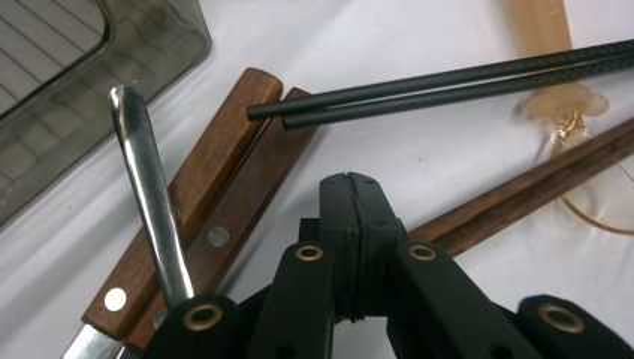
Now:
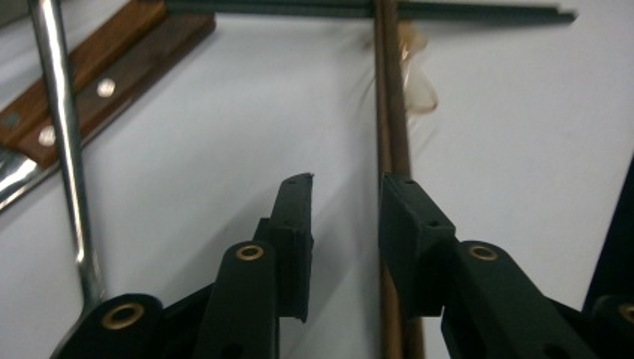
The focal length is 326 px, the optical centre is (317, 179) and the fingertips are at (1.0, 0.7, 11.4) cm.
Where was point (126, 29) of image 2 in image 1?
[228, 140]
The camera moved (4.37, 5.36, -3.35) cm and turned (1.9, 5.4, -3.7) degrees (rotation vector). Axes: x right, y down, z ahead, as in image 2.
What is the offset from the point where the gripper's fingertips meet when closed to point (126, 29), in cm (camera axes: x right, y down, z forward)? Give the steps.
Match in image 1: (228, 140)
Lens distortion: small
Without the rotation = (228, 140) rotated by (-1.9, -5.4, 3.7) degrees = (197, 143)
Disparity in y = 143 - 29 = 114 px
Pixels from centre = 143 - 179 = -36 px
Depth = (focal length × move down - pixels from centre × move ahead) / disparity = (326 × 5.36 - (-36) × (-3.35)) / 114 = (1747.36 - 120.6) / 114 = 1626.76 / 114 = 14.3 cm
Right of the camera ≈ -8.5 cm
Down from the camera ≈ -6.7 cm
Offset = (right, down, depth) - fingertips = (-8.5, -6.7, 14.3) - (1.0, 0.7, 11.4) = (-9.5, -7.4, 2.9) cm
Between the fingers? no
